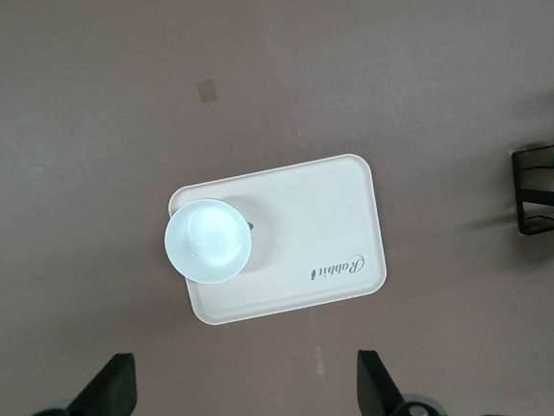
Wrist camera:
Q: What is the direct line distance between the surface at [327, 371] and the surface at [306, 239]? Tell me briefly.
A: 22.3 cm or so.
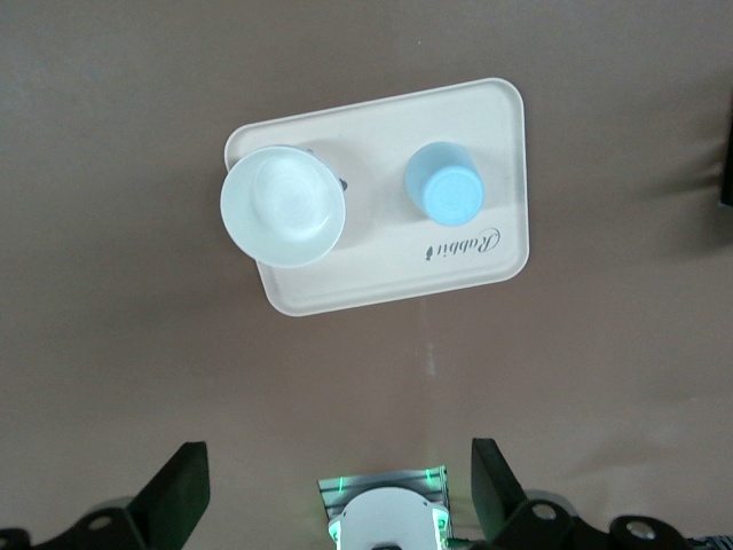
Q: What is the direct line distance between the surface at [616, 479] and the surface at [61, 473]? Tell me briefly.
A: 82.3 cm or so.
